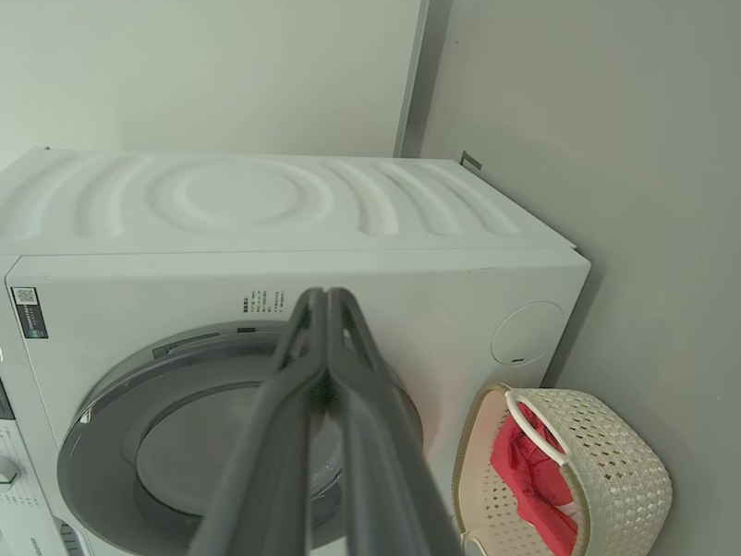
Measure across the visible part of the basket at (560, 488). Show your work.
Actual span ≈ 25.9 cm
Edges: (453, 488), (671, 488)
Span in pixels = 671 - 453 = 218 px
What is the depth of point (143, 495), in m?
0.641
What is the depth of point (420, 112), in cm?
100.2
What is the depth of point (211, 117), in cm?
90.7
